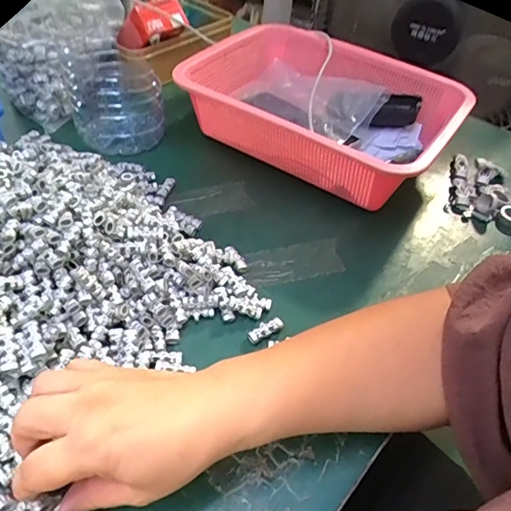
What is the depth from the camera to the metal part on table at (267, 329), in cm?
37.7
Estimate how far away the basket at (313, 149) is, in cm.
55.0
